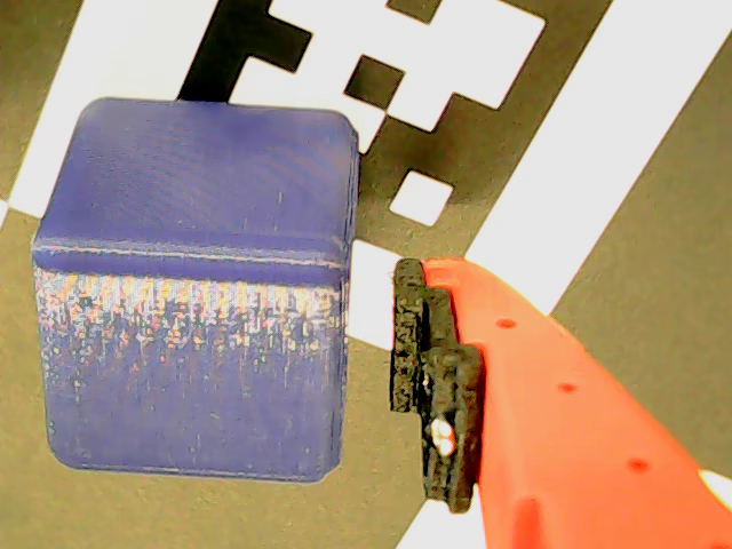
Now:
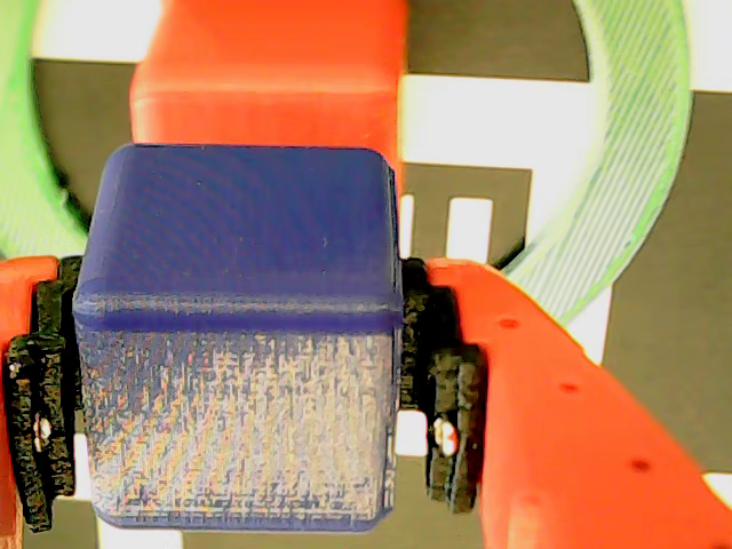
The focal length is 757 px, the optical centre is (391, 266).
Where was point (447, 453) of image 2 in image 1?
moved
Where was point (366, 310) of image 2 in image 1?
moved
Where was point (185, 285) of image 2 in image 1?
moved
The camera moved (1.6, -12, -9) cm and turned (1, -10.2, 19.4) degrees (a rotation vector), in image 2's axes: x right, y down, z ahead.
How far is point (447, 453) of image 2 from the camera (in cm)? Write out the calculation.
Match in image 1: it moved, so can't triangulate
Depth by eye ~ 10.5 cm
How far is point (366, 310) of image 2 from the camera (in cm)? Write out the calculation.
Match in image 1: it moved, so can't triangulate
Depth by eye ~ 10.5 cm
